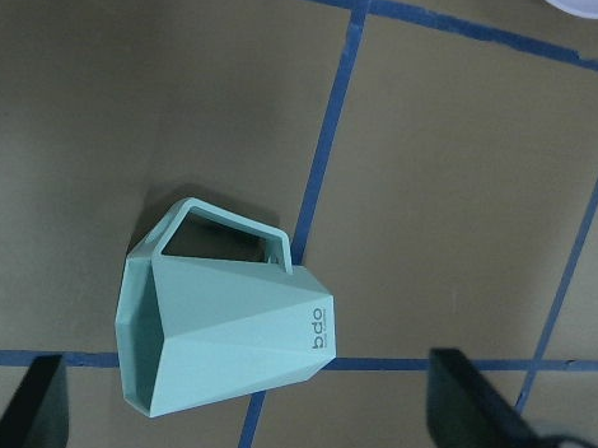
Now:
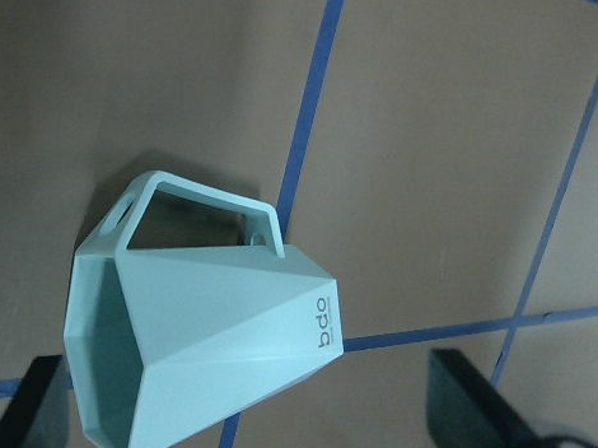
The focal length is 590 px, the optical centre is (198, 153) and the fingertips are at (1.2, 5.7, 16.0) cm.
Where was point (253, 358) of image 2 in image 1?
[254, 348]
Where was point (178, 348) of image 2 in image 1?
[193, 329]
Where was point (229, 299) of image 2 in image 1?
[237, 299]
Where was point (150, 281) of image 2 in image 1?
[176, 279]
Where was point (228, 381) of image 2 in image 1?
[232, 362]
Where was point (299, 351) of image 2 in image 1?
[294, 349]
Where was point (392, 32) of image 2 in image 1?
[397, 96]
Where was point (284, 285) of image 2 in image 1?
[285, 294]
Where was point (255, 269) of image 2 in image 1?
[263, 279]
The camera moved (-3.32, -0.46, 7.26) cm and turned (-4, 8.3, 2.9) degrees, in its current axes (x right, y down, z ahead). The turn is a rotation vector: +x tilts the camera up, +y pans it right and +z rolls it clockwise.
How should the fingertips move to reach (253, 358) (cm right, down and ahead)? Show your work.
Match in image 1: (254, 348)
Lens distortion: small
With the camera's turn undone = (254, 348) rotated by (4, -8.3, -2.9) degrees = (177, 302)
Shift in x = 177 - 253 = -76 px
Pixels from centre = 177 - 198 = -21 px
Depth = (focal length · move right - pixels from centre · move ahead) / shift = (590 · (-3.32) - (-21) · 7.26) / (-76) = (-1958.8 - (-152.46)) / (-76) = -1806.34 / (-76) = 23.8 cm
Right of the camera = (x - centre x) · depth / focal length = (253 - 198) · 23.8 / 590 = 2.2 cm
Down from the camera = (y - centre y) · depth / focal length = (358 - 153) · 23.8 / 590 = 8.3 cm
From the fingertips = (right, down, depth) - fingertips = (2.2, 8.3, 23.8) - (1.2, 5.7, 16.0) = (1.0, 2.6, 7.8) cm
Would closing now pinch that exact spot? no
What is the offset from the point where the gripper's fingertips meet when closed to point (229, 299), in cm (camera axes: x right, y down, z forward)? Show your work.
Match in image 1: (237, 299)
Lens distortion: small
With the camera's turn undone = (237, 299) rotated by (4, -8.3, -2.9) degrees = (158, 256)
Shift in x = 158 - 229 = -71 px
Pixels from centre = 158 - 198 = -40 px
Depth = (focal length · move right - pixels from centre · move ahead) / shift = (590 · (-3.32) - (-40) · 7.26) / (-71) = (-1958.8 - (-290.4)) / (-71) = -1668.4 / (-71) = 23.5 cm
Right of the camera = (x - centre x) · depth / focal length = (229 - 198) · 23.5 / 590 = 1.2 cm
Down from the camera = (y - centre y) · depth / focal length = (299 - 153) · 23.5 / 590 = 5.8 cm
From the fingertips = (right, down, depth) - fingertips = (1.2, 5.8, 23.5) - (1.2, 5.7, 16.0) = (0.0, 0.1, 7.5) cm
Would closing now pinch that exact spot? no
